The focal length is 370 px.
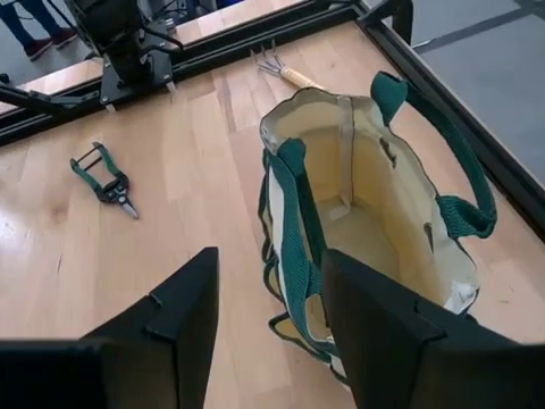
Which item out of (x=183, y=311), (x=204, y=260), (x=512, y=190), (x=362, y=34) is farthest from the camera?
(x=362, y=34)

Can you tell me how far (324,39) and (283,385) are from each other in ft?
1.635

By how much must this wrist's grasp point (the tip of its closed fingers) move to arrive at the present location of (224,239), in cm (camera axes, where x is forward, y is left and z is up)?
(29.2, 5.5, -2.0)

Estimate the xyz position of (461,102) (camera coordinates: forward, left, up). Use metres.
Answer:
(0.430, -0.211, 0.114)

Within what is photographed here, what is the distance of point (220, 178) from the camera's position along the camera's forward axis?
45.5 centimetres

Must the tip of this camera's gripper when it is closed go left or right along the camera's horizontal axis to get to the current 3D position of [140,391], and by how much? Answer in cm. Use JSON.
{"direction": "left", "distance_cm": 1.7}

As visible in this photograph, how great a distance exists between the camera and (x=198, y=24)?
693 millimetres

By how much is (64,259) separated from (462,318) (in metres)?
0.463

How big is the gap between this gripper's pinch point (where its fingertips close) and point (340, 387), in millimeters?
234

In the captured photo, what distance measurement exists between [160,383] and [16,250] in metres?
0.513

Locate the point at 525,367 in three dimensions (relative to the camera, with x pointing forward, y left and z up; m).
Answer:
(0.042, -0.027, -0.018)

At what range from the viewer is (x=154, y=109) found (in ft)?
1.867

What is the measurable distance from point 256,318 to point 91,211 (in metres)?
0.273

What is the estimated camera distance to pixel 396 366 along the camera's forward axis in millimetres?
68

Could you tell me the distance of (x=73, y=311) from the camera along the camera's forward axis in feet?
1.259

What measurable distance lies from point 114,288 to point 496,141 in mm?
429

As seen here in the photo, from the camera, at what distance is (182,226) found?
0.423m

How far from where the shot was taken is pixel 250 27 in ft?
2.021

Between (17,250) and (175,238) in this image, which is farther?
(17,250)

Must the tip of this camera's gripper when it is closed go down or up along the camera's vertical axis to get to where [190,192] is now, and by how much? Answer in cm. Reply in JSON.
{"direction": "up", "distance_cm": 3.3}

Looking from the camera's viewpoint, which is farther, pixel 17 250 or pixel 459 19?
pixel 459 19

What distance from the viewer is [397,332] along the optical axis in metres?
0.067

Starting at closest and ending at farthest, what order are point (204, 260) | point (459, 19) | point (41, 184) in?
point (204, 260)
point (41, 184)
point (459, 19)

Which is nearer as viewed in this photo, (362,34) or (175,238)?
(175,238)

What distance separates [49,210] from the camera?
48.2 cm

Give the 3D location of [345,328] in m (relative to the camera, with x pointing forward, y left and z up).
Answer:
(0.089, -0.017, -0.030)

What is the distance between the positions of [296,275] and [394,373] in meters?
0.128
